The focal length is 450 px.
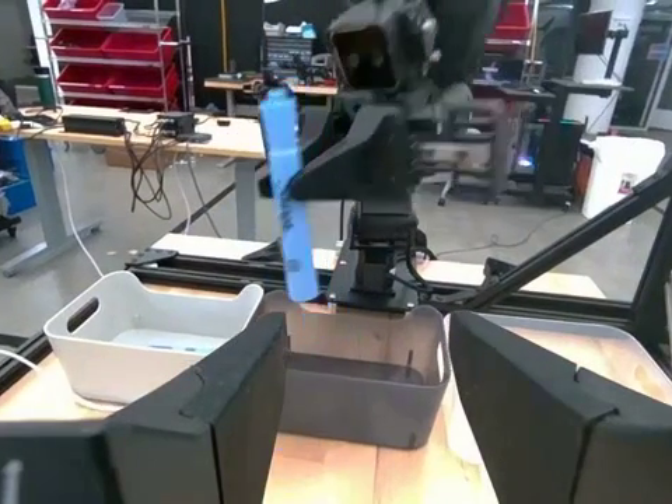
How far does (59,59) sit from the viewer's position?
406.1 cm

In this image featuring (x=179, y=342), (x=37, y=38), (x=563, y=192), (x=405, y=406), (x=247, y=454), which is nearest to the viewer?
(x=247, y=454)

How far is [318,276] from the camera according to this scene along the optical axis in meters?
0.690

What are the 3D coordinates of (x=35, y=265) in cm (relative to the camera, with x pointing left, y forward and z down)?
(166.2, 247.0, 7.4)

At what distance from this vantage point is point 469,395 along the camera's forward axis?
0.309ft

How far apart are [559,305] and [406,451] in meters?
0.359

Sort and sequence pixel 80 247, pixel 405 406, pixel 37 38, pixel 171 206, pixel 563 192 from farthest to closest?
pixel 37 38 → pixel 563 192 → pixel 171 206 → pixel 80 247 → pixel 405 406

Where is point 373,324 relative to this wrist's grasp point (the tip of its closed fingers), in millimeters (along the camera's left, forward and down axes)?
(-34, 414, 63)

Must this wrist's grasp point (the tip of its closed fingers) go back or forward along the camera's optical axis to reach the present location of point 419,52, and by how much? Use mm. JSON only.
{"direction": "forward", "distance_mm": 177}

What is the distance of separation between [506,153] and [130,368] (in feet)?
1.228

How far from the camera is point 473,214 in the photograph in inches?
137.59

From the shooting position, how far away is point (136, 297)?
1.806ft

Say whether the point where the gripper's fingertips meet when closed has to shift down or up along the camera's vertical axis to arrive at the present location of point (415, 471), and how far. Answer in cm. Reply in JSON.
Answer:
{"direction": "down", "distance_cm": 17.5}

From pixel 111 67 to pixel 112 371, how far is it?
14.737 feet

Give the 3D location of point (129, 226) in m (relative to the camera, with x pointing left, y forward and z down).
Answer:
(1.378, 3.001, -0.172)

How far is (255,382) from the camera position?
7.6 cm

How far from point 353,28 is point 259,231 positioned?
2.648m

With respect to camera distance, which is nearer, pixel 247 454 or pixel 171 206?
pixel 247 454

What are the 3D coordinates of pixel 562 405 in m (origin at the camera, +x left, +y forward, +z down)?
(-0.032, 0.064, 0.022)

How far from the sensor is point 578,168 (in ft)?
11.872

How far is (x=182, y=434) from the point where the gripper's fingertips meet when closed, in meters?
0.062

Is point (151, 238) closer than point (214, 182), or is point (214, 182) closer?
point (151, 238)

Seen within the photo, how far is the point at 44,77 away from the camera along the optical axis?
8.274 ft

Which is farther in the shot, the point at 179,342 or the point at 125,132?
the point at 125,132

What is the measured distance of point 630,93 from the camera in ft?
14.473

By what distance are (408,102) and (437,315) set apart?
0.260m

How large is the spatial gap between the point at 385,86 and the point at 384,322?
295 millimetres
